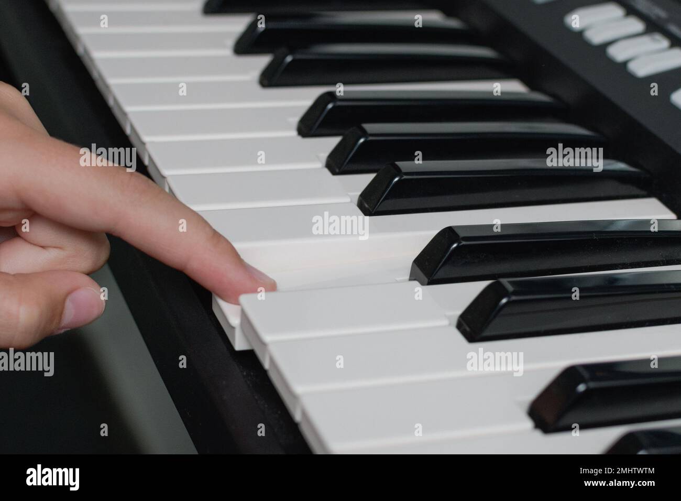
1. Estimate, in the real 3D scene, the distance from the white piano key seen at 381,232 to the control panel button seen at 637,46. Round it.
Around 12 centimetres, point to point.
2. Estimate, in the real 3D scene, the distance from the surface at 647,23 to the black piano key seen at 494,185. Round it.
Around 9 centimetres, point to point.
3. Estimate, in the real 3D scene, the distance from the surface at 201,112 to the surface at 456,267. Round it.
Around 11 centimetres, point to point.
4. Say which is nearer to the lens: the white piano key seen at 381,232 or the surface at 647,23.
It looks like the white piano key seen at 381,232 is nearer.
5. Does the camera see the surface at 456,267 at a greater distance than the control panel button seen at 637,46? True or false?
false
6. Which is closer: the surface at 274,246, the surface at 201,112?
The surface at 274,246 is closer.
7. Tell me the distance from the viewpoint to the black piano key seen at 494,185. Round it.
Maybe 38 centimetres.
